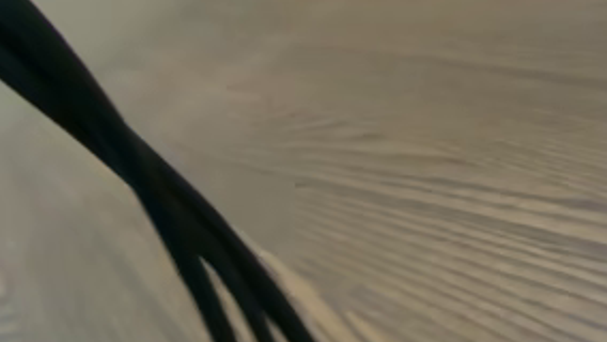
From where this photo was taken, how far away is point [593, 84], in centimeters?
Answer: 42.6 cm
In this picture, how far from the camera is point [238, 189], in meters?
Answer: 0.534 m
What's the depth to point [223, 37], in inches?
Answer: 34.3 in
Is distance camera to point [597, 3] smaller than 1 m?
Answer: Yes
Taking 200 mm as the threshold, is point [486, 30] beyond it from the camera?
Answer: Yes
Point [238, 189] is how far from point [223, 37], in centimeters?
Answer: 38.6 cm
